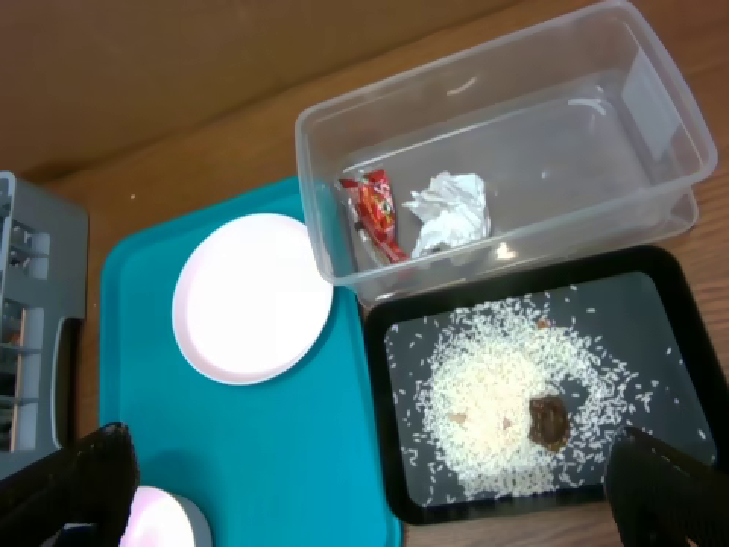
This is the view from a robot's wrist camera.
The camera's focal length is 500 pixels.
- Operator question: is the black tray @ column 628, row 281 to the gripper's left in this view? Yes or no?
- no
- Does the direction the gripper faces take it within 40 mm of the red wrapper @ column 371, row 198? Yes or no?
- no
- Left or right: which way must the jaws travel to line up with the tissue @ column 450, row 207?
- right
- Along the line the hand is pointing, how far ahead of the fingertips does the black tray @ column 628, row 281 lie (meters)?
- 0.319 m
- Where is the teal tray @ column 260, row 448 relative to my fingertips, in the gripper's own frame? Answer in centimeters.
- left 10.8 cm / down 28.5 cm / forward 29.1 cm
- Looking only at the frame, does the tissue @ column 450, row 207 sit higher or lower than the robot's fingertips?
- higher
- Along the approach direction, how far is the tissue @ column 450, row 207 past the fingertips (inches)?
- 14.4 in
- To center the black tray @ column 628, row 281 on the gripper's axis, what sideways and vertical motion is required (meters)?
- right 0.225 m / down 0.117 m
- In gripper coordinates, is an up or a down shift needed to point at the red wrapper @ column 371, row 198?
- down
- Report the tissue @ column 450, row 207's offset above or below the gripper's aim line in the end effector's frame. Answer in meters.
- down 0.064 m
